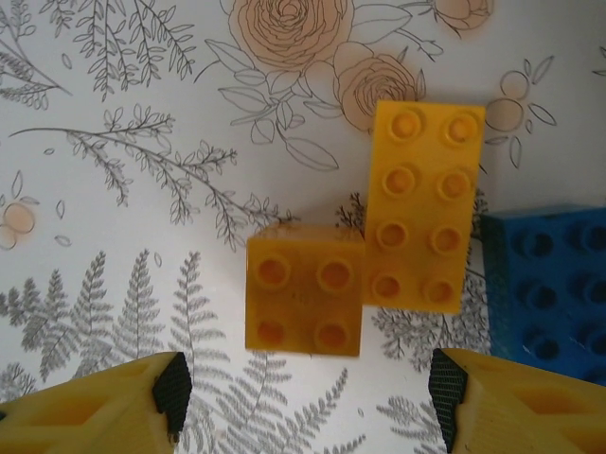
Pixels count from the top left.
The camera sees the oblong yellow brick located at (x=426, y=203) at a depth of 11.0cm.
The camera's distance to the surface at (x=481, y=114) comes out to 10.7cm.
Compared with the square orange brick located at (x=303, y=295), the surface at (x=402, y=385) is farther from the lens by 4.1cm.
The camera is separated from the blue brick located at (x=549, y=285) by 10.9cm.
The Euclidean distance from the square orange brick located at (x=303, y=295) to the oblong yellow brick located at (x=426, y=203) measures 4.6cm.
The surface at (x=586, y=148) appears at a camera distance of 12.4cm.
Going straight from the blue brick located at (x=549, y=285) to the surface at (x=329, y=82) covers 9.5cm.
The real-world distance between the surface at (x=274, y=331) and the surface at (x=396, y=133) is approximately 6.7cm.
